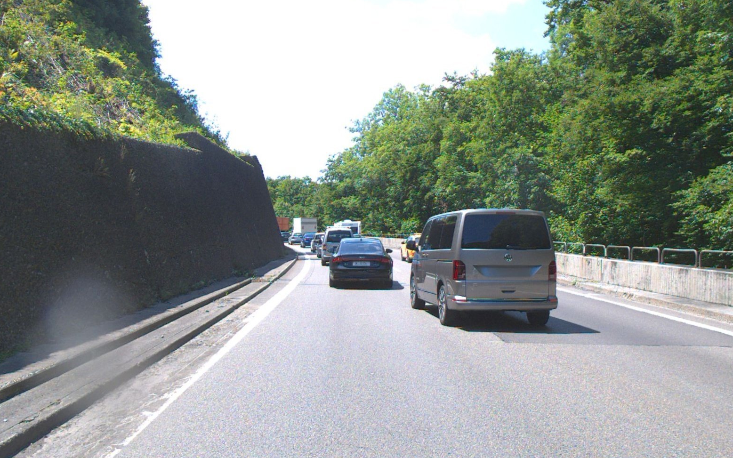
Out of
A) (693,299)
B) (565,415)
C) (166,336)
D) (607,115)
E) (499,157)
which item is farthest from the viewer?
(499,157)

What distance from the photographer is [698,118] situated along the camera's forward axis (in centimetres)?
3667

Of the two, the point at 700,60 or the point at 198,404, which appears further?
the point at 700,60

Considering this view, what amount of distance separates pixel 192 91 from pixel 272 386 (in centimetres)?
4116

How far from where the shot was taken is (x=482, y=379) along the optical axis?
8084 millimetres

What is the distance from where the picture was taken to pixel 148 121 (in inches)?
1160

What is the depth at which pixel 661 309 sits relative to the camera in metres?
16.2

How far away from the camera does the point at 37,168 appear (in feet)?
33.2

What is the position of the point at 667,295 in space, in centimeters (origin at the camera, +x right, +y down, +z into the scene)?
(709, 150, 1785)

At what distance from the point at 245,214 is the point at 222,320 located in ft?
60.8

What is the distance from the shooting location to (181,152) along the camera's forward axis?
20.8m

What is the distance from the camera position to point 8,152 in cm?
937

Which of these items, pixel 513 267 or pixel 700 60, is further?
pixel 700 60

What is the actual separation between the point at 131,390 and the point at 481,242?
6.34m

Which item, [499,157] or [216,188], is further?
[499,157]

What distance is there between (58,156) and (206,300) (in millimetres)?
5136

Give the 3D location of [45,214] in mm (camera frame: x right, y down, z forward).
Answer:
(-4156, -175, 9866)

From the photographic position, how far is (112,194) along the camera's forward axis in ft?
43.4

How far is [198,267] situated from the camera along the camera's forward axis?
61.3 ft

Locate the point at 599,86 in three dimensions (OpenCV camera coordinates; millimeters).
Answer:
(9594, -5601, 31259)

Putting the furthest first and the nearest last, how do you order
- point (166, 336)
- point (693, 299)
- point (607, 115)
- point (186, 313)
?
point (607, 115), point (693, 299), point (186, 313), point (166, 336)

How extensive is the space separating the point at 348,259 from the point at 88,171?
9927mm

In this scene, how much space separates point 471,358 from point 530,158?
3874 centimetres
